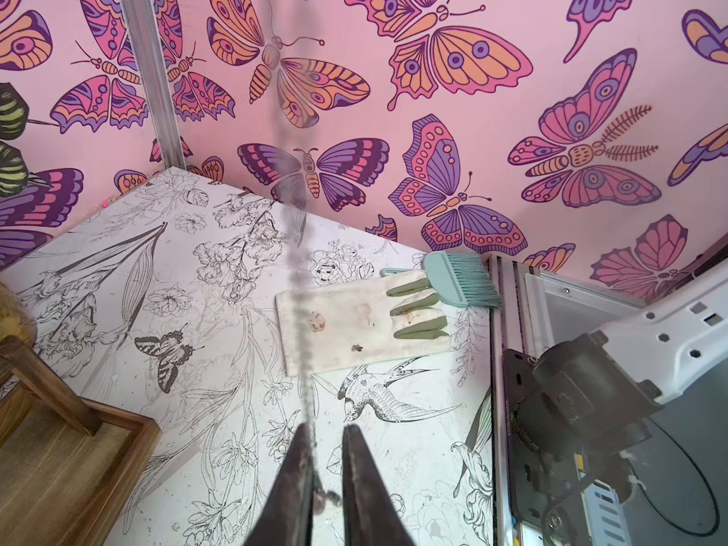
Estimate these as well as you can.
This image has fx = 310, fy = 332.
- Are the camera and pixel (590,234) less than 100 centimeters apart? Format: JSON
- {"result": true}
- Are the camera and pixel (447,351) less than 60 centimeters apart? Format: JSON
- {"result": true}
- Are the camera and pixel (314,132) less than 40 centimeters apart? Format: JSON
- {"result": false}
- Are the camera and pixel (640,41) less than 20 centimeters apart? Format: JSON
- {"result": false}
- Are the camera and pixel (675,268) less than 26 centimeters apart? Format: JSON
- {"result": false}
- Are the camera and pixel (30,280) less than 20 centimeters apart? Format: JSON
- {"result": false}
